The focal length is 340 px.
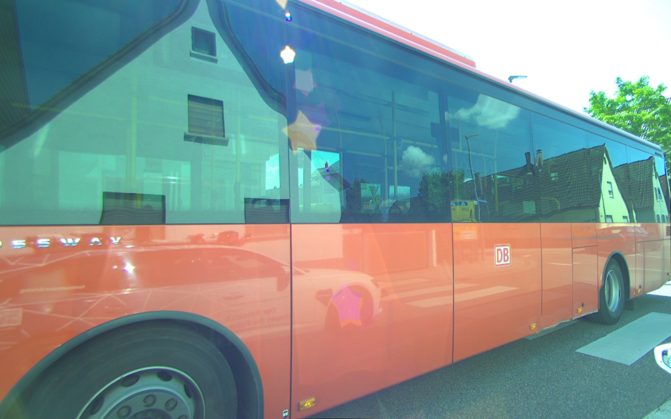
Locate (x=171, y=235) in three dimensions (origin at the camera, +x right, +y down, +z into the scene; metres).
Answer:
(-0.79, 0.11, 1.64)

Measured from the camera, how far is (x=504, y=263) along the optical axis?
338 centimetres

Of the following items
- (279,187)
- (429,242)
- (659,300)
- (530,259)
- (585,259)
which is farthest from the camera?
(659,300)

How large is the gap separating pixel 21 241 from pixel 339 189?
1592 millimetres

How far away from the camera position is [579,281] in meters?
4.38

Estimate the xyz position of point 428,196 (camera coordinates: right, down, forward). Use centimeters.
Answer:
(74, -12, 279)

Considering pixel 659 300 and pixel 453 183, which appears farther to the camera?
pixel 659 300

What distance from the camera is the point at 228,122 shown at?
1824mm

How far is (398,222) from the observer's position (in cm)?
264

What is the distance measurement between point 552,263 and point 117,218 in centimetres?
424

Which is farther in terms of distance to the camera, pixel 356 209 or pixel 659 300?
pixel 659 300

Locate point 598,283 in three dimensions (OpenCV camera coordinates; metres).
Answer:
(3.58, 0.95, 4.74)

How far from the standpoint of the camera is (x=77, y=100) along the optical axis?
3.31 metres

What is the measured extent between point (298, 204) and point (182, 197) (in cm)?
67

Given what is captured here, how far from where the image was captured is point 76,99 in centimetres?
332

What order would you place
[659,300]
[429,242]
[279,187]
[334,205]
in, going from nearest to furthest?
[279,187]
[334,205]
[429,242]
[659,300]

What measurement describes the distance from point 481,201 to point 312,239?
1737 millimetres

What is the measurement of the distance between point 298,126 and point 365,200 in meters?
0.68

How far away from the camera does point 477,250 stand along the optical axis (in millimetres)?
3136

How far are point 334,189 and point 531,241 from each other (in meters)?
2.57

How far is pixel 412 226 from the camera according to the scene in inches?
105

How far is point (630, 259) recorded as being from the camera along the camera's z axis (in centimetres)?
551

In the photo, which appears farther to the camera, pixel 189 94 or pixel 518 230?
pixel 518 230
